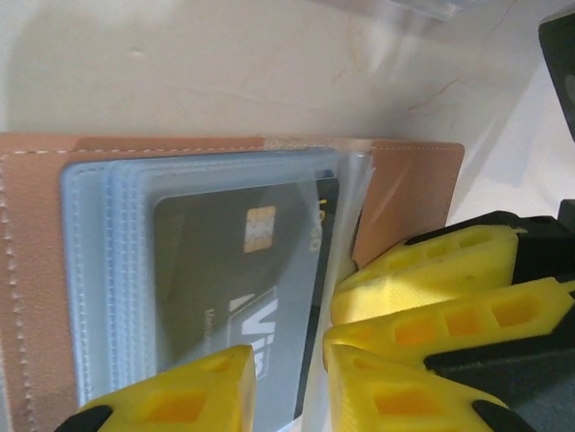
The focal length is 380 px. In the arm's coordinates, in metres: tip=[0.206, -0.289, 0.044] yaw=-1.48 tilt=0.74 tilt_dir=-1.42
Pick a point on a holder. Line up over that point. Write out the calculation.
Holder: at (23, 280)
Spot straight below the gripper: (259, 338)
Error right in the image ≈ -0.045 m
Error up in the image ≈ 0.033 m
Image right, in the arm's axes = (cos(yaw), sin(yaw)) = (cos(-1.48), sin(-1.48)) = (0.091, -0.996)
Image up, in the arm's axes = (-sin(yaw), cos(yaw)) = (0.996, 0.091)
Move = error right × image right + error up × image up = -0.045 × (0.091, -0.996) + 0.033 × (0.996, 0.091) = (0.029, 0.048) m
New position = tip + move = (0.206, -0.289) + (0.029, 0.048) = (0.235, -0.241) m
Distance to move = √(0.029² + 0.048²) = 0.056 m
Lined up before the move (within 0.02 m)? 0.056 ≥ 0.02, so no
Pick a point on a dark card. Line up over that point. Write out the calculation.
Dark card: at (217, 280)
Spot straight below the gripper: (259, 338)
Error right in the image ≈ -0.011 m
Error up in the image ≈ 0.023 m
Image right, in the arm's axes = (cos(yaw), sin(yaw)) = (cos(-1.48), sin(-1.48)) = (0.091, -0.996)
Image up, in the arm's axes = (-sin(yaw), cos(yaw)) = (0.996, 0.091)
Move = error right × image right + error up × image up = -0.011 × (0.091, -0.996) + 0.023 × (0.996, 0.091) = (0.022, 0.013) m
New position = tip + move = (0.206, -0.289) + (0.022, 0.013) = (0.228, -0.276) m
Distance to move = √(0.022² + 0.013²) = 0.026 m
Lined up before the move (within 0.02 m)? 0.026 ≥ 0.02, so no
